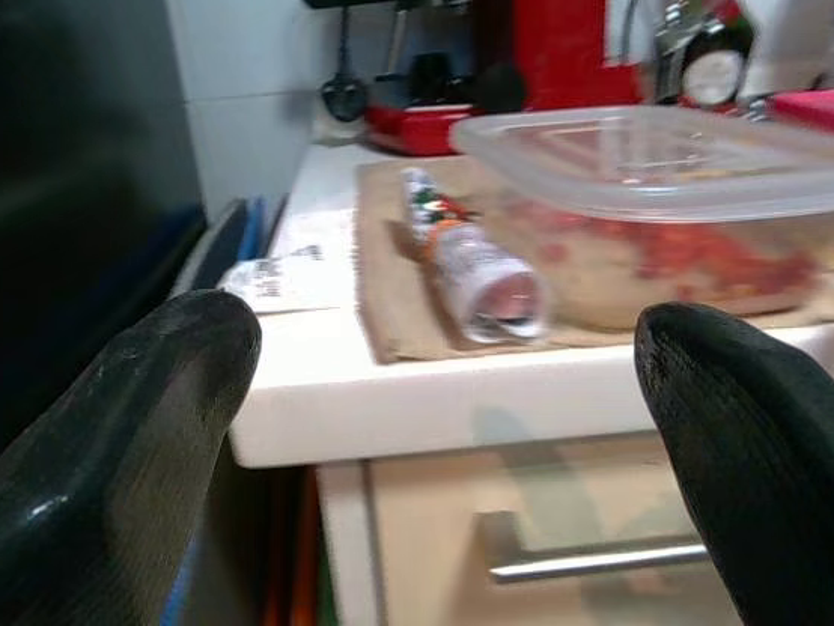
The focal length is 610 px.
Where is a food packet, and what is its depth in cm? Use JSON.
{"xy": [494, 295], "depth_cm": 22.7}
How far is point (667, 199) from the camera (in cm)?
21.0
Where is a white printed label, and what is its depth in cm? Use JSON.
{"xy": [711, 80], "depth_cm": 65.1}
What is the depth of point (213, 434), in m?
0.085
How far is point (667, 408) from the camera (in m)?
0.092
